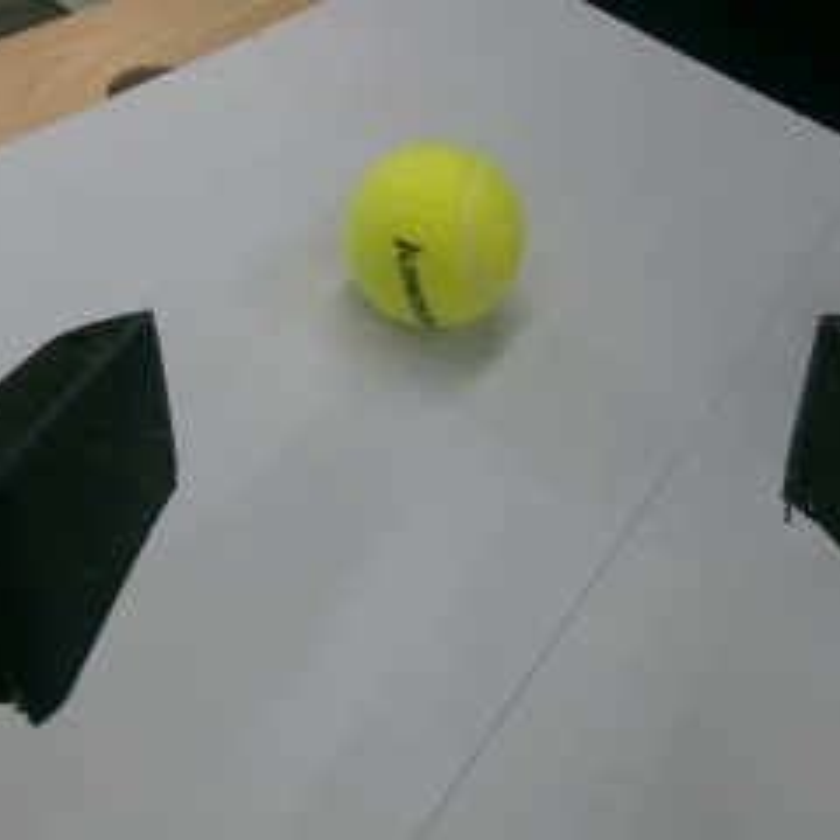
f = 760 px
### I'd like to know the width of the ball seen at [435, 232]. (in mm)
62 mm

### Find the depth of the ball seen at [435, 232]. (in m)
0.253 m

